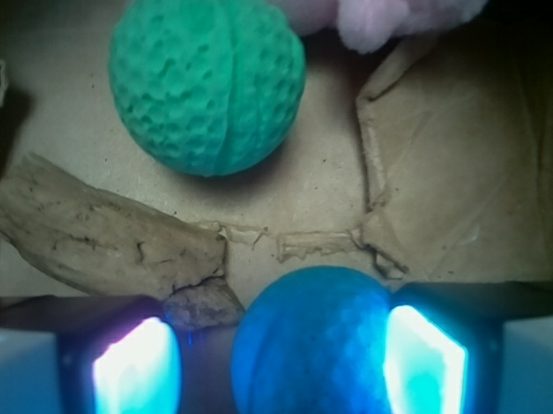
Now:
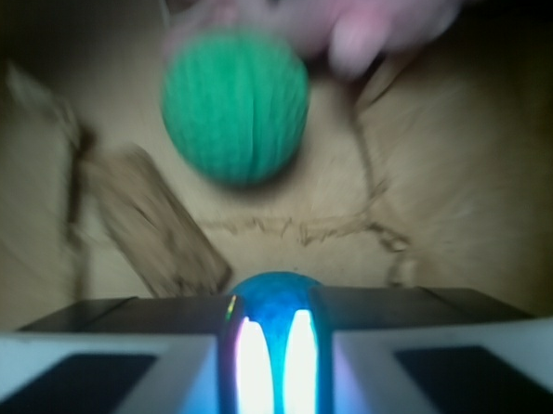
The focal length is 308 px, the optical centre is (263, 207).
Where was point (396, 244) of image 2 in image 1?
[392, 271]
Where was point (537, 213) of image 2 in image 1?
[548, 244]
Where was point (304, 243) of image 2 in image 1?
[280, 260]
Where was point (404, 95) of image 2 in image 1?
[413, 94]
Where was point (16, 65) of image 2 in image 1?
out of view
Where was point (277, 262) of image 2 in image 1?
[247, 282]
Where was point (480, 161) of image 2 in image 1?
[491, 180]
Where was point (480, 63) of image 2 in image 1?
[499, 68]
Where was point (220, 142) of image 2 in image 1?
[181, 124]
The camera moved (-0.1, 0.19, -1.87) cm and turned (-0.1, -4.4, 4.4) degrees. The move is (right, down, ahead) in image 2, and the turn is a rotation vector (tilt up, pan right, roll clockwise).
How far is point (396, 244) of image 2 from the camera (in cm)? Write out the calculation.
Match in image 1: (392, 271)
Lens distortion: small
Corrected for the turn = (392, 271) rotated by (0.1, 4.4, -4.4) degrees = (425, 261)
Parallax in x = 425 − 396 = 29 px
Pixels from centre = 425 − 263 = 162 px
Depth = (focal length × move right − pixels from centre × move ahead) / parallax = (308 × (-0.1) − 162 × (-1.87)) / 29 = (-30.8 − (-302.94)) / 29 = 272.14 / 29 = 9.4 cm
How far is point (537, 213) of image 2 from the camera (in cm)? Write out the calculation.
Match in image 1: (548, 244)
Lens distortion: too large to triangulate
Depth ≈ 9.3 cm
